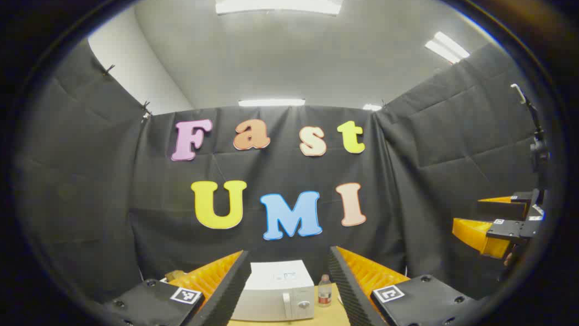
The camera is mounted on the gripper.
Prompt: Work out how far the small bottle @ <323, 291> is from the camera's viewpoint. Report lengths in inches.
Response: 21.8in from the camera.

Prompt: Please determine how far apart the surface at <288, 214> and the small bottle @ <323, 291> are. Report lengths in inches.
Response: 23.3in

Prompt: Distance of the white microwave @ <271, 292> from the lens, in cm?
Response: 46.9cm from the camera.

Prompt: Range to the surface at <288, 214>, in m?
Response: About 1.063m.

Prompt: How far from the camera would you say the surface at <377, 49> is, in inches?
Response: 64.7in, roughly.

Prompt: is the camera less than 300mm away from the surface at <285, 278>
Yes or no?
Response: no

